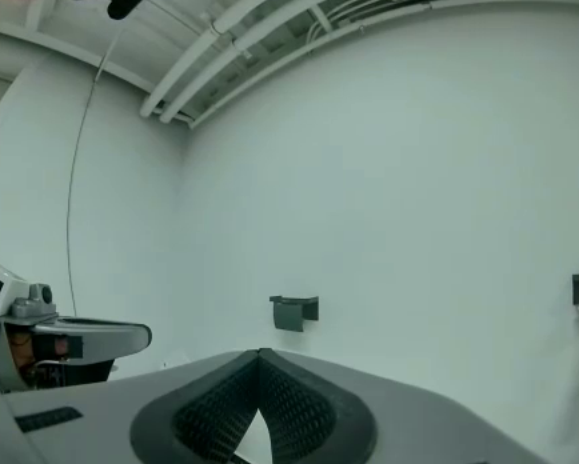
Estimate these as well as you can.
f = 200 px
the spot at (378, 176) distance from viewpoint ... 2.5 feet.
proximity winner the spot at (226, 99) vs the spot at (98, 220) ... The spot at (98, 220).
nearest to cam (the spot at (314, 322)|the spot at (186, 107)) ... The spot at (314, 322).
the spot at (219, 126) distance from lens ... 4.8 feet.
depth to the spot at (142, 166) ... 4.3 feet.
